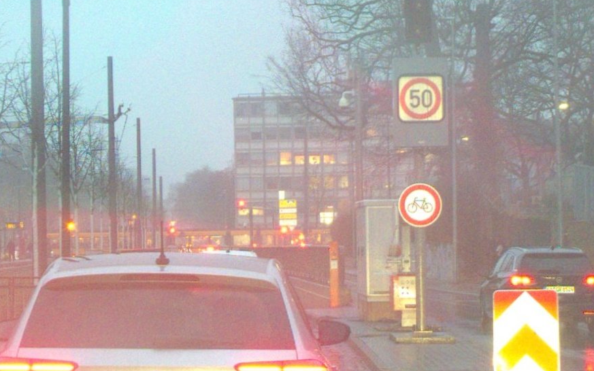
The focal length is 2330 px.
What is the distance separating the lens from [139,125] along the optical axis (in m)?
10.0

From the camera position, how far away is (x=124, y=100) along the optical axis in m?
9.88

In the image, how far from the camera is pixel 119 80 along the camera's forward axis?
992 centimetres

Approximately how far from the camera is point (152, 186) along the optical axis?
32.6 feet

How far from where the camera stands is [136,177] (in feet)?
32.7

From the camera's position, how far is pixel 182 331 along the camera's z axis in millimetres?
9978

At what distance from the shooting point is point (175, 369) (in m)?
9.91

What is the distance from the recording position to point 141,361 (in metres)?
9.89
